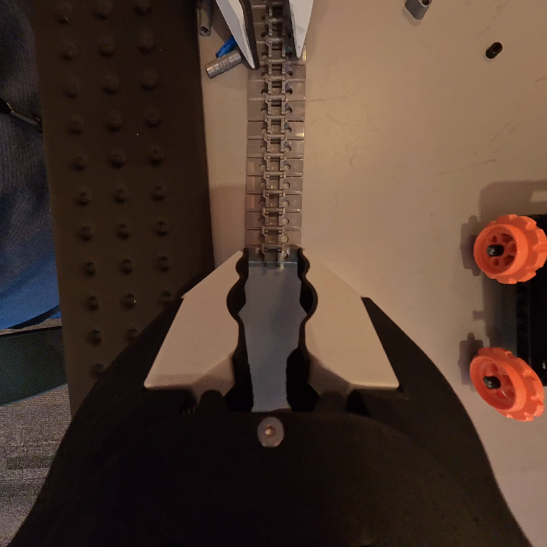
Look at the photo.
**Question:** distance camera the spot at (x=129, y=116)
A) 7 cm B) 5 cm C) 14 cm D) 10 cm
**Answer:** C

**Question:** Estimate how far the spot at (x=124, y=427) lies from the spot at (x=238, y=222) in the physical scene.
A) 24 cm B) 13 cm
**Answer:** B

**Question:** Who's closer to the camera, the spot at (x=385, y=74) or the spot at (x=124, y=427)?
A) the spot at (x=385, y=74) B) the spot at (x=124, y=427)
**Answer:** B

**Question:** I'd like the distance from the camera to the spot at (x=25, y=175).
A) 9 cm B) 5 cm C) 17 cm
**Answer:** C

